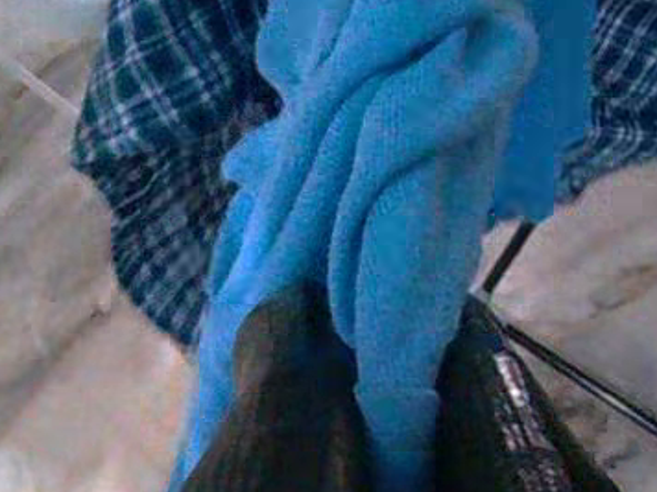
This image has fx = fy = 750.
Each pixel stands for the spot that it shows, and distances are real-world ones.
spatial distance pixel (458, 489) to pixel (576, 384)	95 centimetres
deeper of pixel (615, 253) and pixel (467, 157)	pixel (615, 253)
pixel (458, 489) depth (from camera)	6 centimetres
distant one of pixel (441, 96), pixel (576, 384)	pixel (576, 384)
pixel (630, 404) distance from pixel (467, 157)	96 centimetres
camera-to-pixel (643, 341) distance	102 centimetres
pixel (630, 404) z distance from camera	94 centimetres
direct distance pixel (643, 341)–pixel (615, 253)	16 centimetres
